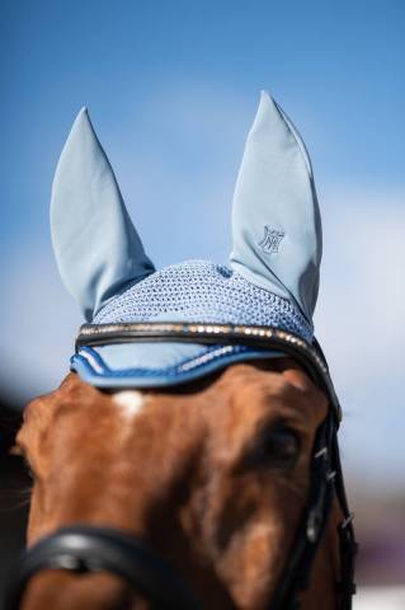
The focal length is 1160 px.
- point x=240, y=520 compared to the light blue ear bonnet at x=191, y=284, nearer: point x=240, y=520
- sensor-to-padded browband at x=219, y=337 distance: 886 millimetres
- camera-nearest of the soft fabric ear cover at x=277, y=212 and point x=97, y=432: point x=97, y=432
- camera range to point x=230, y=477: 806 millimetres
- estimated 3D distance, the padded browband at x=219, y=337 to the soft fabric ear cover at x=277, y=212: 158 millimetres
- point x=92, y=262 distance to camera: 1039 millimetres
